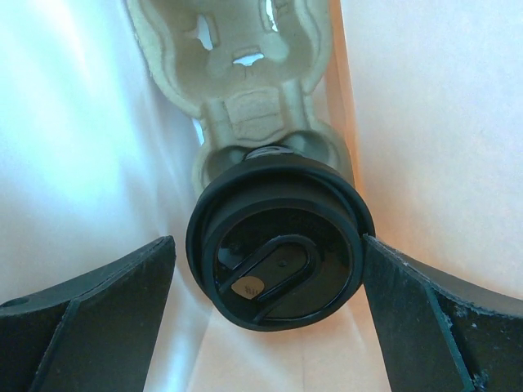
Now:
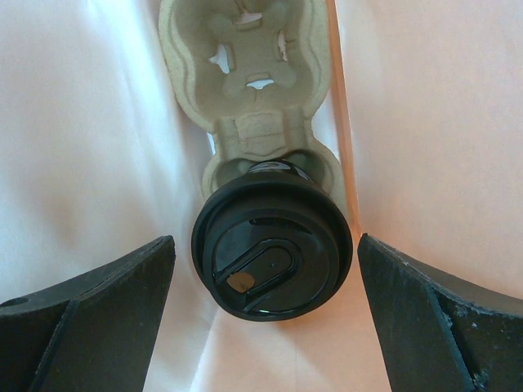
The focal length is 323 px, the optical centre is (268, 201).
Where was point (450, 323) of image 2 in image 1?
on the gripper
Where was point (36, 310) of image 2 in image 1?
on the gripper
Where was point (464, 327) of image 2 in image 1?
on the gripper
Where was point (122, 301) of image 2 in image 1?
on the gripper
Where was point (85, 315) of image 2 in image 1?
on the gripper
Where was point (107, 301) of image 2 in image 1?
on the gripper
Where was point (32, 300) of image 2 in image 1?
on the gripper
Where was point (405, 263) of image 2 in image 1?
on the gripper
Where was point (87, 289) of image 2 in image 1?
on the gripper
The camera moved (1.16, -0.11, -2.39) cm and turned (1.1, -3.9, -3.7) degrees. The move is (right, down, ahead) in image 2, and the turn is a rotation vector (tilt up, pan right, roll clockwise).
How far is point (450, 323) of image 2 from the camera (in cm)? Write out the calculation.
Match in image 1: it moves with the camera, so can't triangulate
Estimated depth ≈ 7.4 cm
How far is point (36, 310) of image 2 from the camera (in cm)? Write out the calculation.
Match in image 1: it moves with the camera, so can't triangulate
Estimated depth ≈ 6.2 cm
